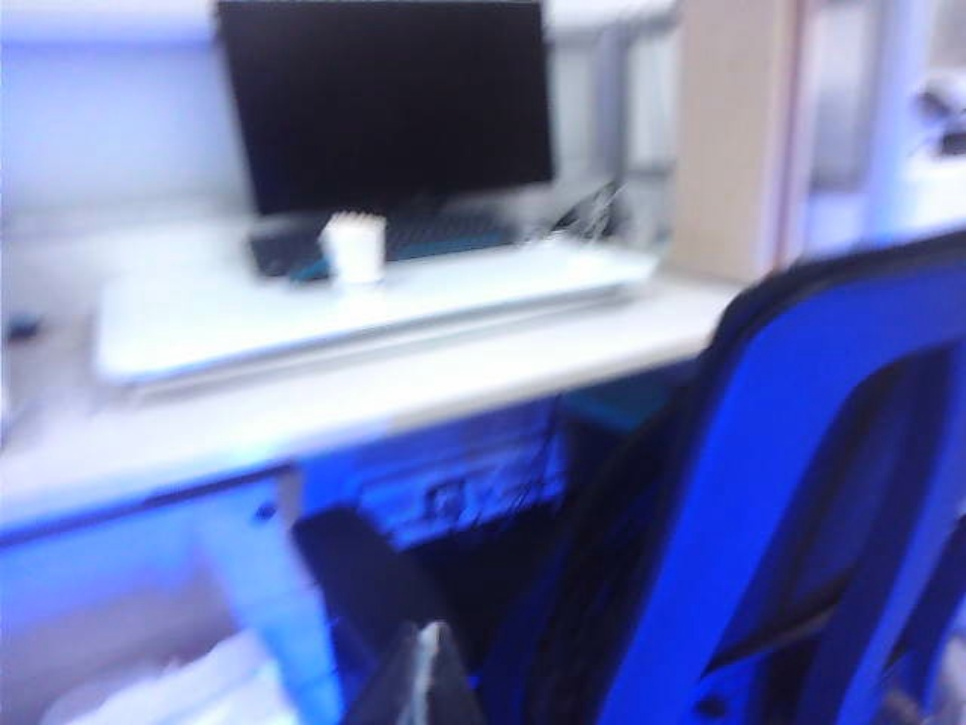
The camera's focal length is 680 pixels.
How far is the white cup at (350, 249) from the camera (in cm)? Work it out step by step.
Physical size ≈ 8.2 cm
Endpoints: (323, 249), (385, 249)
Size in the image = 385 - 323 = 62 px
Distance from the camera = focal length × physical size / size in the image = 680 × 8.2 / 62 = 89.9 cm
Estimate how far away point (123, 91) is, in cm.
101.6
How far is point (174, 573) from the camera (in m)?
0.81
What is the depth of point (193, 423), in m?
0.67
